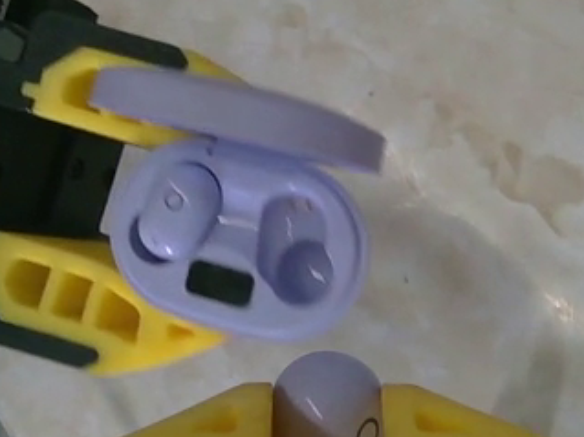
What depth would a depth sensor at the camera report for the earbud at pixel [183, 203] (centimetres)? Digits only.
14.9
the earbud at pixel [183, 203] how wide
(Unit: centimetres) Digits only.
1.5
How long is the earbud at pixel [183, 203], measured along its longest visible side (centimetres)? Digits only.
2.2
